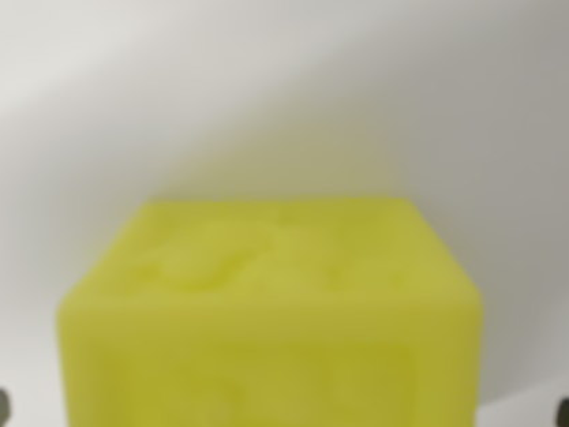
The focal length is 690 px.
how far away is the spot at pixel (83,148) from the camera in this shot
a: 13.4 cm b: 6.5 cm
a
How much distance separates the camera from the spot at pixel (516,74)?
a: 8.6 cm b: 13.1 cm c: 19.8 cm
b
I'm wondering how far the spot at pixel (516,74) is from the spot at pixel (459,163). I need it in centimetres.
1.9 cm.
How far off is the spot at pixel (459,163) from whoever took this picture?
a: 7.6 cm b: 13.5 cm
b
